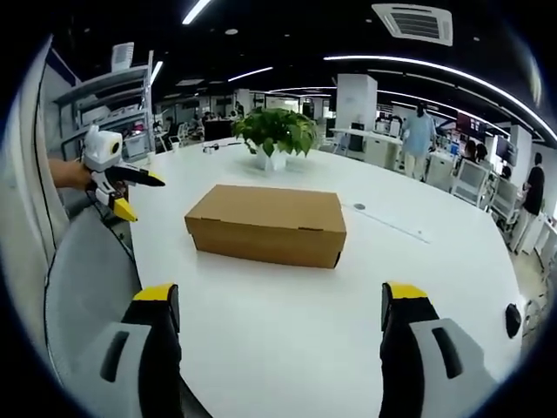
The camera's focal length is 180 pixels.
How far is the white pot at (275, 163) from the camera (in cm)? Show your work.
Real size ≈ 13.3 cm
Edge pixels: (257, 158), (285, 158)
Size in the image = 285 - 257 = 28 px
Distance from the camera = focal length * real size / size in the image = 180 * 13.3 / 28 = 85.5 cm
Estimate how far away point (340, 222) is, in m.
0.30
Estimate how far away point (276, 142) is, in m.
0.73
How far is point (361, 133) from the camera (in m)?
3.00
